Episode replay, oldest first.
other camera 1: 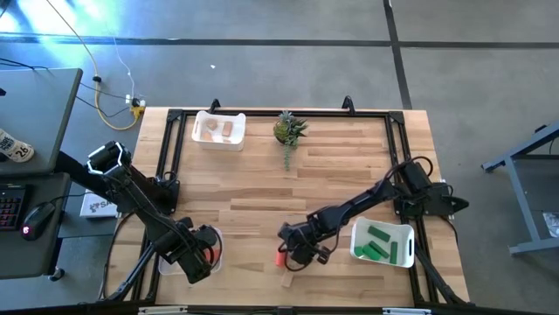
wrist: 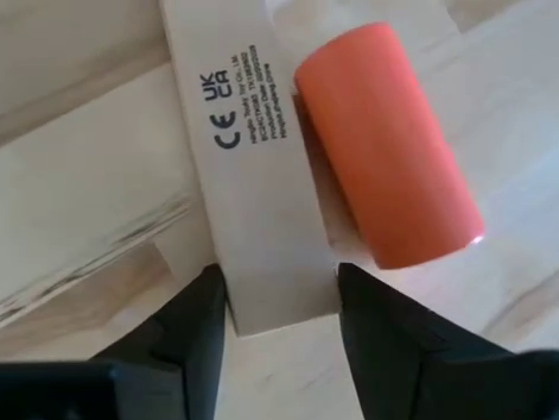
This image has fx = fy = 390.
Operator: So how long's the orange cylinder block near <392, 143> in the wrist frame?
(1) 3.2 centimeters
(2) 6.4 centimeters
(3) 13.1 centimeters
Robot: 2
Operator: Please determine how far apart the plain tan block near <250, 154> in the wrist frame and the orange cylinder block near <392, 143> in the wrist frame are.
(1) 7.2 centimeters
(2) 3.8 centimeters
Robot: 2
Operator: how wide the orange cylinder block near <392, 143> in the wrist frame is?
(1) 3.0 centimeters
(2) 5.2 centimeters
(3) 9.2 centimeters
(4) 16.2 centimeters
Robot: 1
